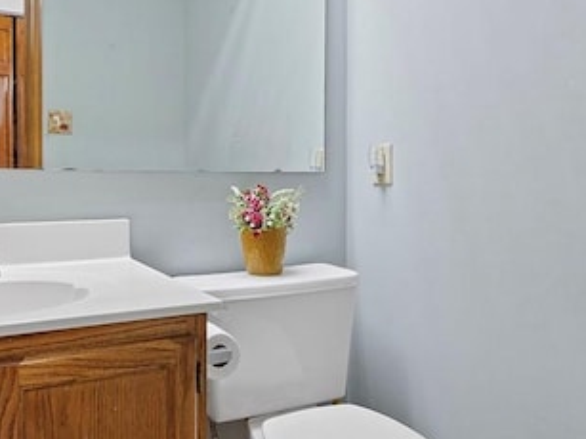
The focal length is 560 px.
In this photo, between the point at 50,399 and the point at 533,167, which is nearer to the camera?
the point at 50,399

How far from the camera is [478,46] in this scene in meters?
1.42

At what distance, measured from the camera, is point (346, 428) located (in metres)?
1.39

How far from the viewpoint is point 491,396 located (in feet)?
4.79

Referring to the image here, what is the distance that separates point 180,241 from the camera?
1.55 m

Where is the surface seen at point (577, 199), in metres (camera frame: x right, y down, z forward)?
(0.57, -0.05, 1.26)

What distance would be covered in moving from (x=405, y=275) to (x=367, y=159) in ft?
1.20

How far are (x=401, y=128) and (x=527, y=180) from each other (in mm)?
401

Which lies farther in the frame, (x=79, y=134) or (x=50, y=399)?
(x=79, y=134)

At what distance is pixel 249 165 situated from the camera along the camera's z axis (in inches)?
65.8

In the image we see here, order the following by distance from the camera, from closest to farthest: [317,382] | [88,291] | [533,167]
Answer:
[88,291], [533,167], [317,382]

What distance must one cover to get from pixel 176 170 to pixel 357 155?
59cm

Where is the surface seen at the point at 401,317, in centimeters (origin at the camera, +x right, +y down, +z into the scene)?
(29, 27, 169)

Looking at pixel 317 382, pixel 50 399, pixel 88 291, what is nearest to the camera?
pixel 50 399

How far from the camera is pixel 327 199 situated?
5.95 feet

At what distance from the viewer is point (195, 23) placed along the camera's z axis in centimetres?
155

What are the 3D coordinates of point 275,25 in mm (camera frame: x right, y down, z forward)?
(-59, -607, 1711)

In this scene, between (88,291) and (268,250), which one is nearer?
(88,291)

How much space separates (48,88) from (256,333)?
0.82 meters

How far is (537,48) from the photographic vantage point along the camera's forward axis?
131cm

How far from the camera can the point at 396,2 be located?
163cm

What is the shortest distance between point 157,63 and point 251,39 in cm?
33

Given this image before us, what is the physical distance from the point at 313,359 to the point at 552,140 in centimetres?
79
